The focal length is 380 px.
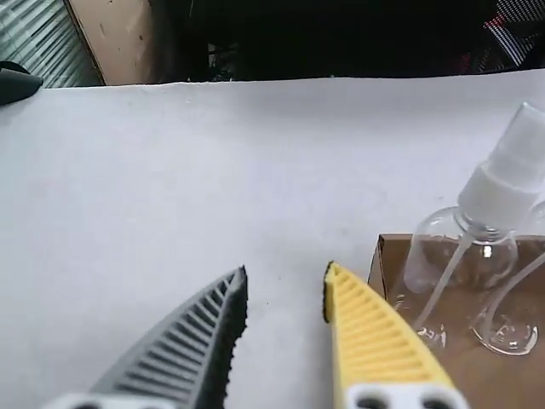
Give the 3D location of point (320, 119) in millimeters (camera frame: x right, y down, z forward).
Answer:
(47, -83, 376)

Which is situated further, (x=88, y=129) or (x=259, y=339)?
(x=88, y=129)

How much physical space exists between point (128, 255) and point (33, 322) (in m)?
0.069

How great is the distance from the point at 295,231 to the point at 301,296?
0.053 m

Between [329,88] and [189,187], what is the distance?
196mm

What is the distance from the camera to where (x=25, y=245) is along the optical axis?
0.288 metres

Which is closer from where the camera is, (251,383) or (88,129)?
(251,383)

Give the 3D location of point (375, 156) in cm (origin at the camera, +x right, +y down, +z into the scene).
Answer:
(9.0, -4.2, 33.5)

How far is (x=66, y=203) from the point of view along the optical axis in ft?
1.040

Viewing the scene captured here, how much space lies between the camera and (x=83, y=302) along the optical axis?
25.1 centimetres

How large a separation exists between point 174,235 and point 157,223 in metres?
0.020

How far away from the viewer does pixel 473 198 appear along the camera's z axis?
14.5cm

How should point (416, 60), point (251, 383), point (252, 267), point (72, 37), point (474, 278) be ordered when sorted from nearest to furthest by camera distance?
point (474, 278) < point (251, 383) < point (252, 267) < point (416, 60) < point (72, 37)

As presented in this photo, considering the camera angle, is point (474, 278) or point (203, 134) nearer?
point (474, 278)

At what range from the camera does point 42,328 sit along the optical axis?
24.1 cm

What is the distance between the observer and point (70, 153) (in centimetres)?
36.2

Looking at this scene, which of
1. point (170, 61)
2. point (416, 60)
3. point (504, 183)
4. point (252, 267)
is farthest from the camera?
point (170, 61)

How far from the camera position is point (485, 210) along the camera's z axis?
0.464 ft

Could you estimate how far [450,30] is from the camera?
0.468 metres

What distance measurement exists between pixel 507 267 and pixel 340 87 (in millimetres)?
300

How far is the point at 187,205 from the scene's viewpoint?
30.6cm

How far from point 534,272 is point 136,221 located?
0.271 meters

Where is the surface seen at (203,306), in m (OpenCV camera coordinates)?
(-0.020, 0.028, 0.107)
